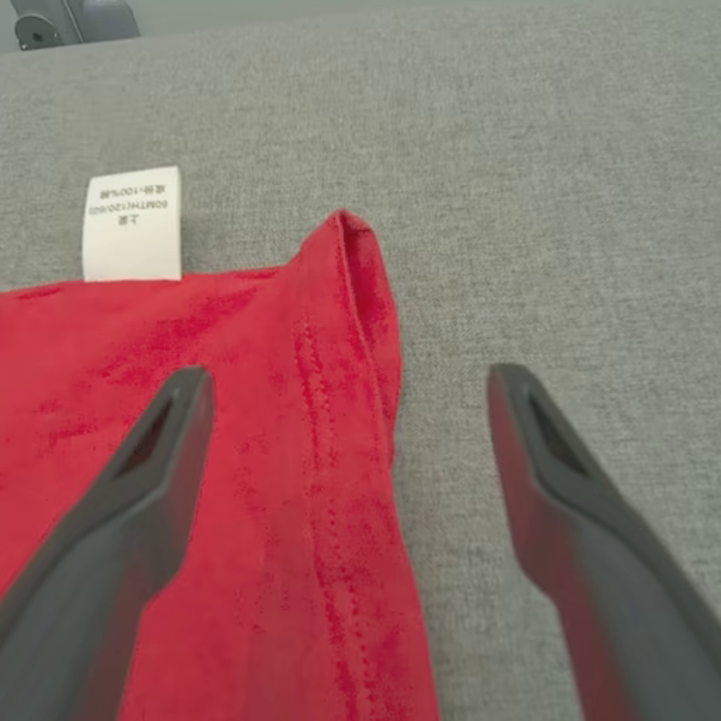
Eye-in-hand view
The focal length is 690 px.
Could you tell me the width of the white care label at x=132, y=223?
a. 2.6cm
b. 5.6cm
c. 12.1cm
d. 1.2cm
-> a
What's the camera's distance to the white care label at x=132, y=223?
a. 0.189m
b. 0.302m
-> a
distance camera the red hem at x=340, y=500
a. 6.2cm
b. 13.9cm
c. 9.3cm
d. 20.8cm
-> b
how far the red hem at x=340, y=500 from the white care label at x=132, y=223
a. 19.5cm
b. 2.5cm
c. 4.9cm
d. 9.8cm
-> d
